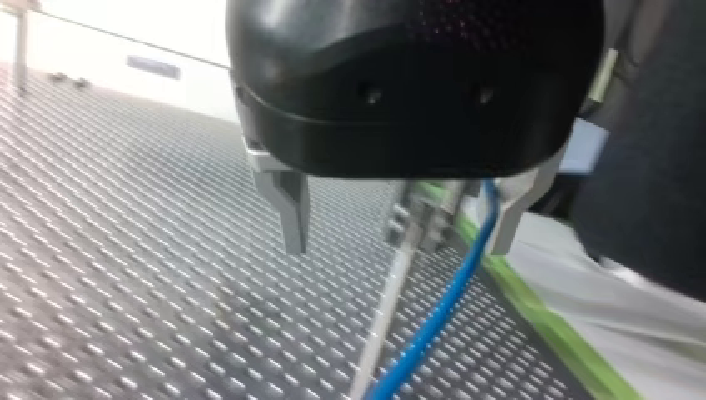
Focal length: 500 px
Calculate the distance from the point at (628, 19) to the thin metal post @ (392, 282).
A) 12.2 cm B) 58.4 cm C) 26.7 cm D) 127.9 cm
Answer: D)
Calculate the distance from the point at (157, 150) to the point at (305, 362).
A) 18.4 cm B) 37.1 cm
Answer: B)
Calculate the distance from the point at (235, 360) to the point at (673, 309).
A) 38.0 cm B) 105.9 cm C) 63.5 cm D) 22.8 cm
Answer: C)
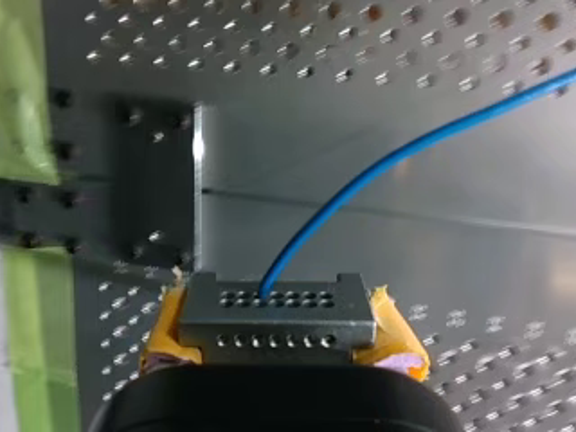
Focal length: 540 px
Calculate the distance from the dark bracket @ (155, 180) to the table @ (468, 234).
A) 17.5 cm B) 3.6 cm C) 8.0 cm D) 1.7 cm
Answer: A)
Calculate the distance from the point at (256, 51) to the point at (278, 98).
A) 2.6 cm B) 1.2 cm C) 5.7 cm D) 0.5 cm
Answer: A)
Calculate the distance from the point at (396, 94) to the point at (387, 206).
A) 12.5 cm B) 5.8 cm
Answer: B)
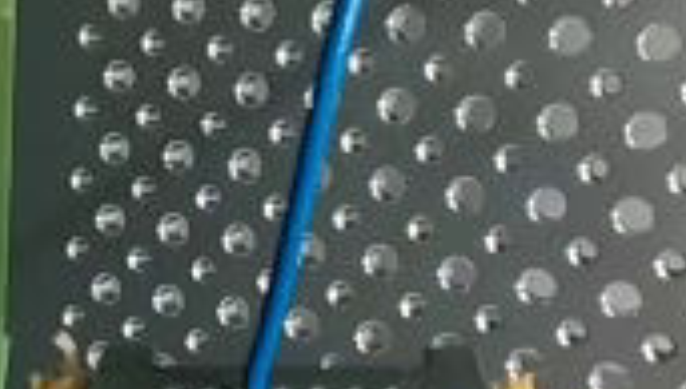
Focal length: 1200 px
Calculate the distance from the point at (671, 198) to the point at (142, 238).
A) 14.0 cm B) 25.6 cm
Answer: A)
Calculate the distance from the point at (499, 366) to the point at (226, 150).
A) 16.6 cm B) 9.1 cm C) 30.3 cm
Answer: B)
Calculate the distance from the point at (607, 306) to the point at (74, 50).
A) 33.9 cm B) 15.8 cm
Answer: B)
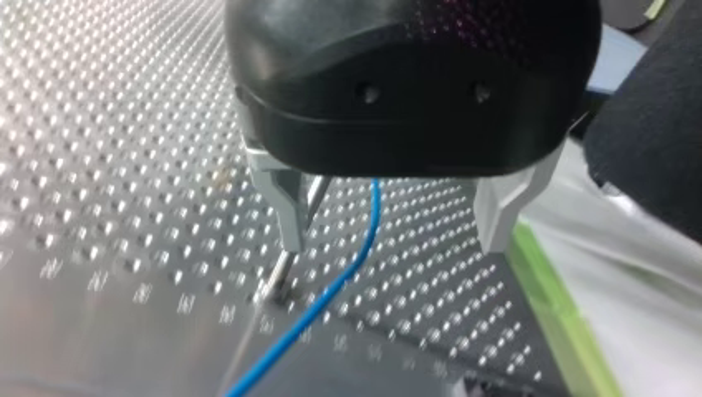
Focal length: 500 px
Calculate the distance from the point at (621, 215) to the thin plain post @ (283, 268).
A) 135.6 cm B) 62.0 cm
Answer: B)
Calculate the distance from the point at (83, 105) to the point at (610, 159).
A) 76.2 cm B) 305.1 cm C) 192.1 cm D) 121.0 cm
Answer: A)
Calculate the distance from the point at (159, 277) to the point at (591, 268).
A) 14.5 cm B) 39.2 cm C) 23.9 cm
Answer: B)
